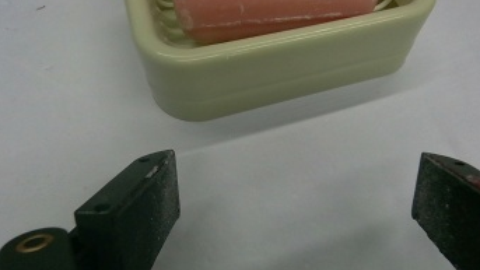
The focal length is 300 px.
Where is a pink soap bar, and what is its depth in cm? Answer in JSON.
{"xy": [270, 4], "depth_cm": 10.7}
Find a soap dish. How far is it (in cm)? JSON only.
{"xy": [284, 67], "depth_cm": 11.6}
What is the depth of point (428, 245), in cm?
11.0
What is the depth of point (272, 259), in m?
0.105
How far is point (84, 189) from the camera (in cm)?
11.2
